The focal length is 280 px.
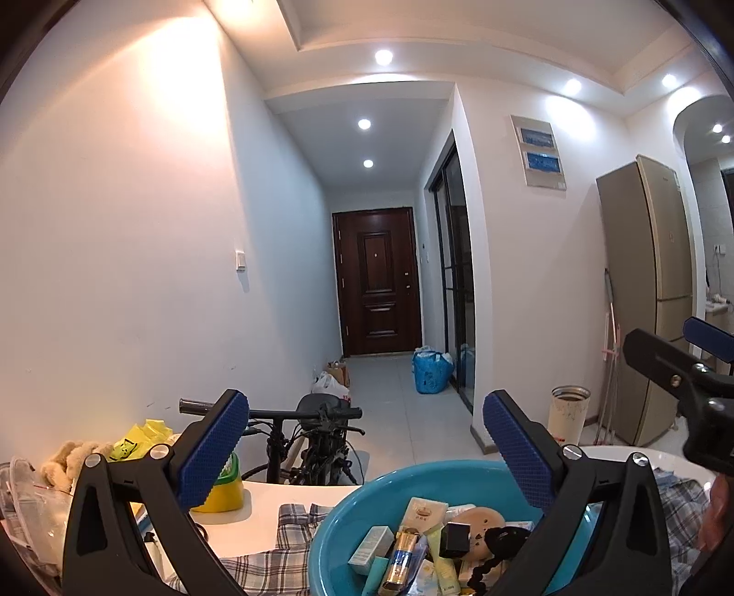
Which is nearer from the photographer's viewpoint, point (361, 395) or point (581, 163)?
point (581, 163)

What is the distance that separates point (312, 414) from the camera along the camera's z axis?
69.2 cm

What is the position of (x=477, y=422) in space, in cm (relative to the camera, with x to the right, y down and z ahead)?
(75.7, 76.6, 171.1)

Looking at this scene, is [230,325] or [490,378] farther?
[490,378]

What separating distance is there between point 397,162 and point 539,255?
82.87 inches

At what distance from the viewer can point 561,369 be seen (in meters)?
1.449

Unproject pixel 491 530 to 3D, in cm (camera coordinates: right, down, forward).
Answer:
(14.8, 26.2, 23.3)

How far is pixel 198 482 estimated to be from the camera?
65 mm

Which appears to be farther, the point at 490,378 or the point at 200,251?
the point at 490,378

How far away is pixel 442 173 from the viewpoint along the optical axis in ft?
8.003

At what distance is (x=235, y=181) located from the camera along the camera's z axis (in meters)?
1.151

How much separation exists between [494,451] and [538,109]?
7.566 feet

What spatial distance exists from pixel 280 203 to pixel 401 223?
251.3 centimetres

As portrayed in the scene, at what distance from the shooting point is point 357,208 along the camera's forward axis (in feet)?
13.028

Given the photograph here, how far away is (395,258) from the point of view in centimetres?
406.6

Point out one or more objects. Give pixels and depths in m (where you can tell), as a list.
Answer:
- green lid (235, 474): 0.385 m
- plush toy (69, 458)
- gold tube (400, 556)
- plaid cloth (261, 556)
- teal basin (341, 507): 0.306 m
- bicycle (317, 440): 1.063 m

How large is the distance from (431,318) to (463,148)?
2.374 m

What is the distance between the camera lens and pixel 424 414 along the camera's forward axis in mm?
2240
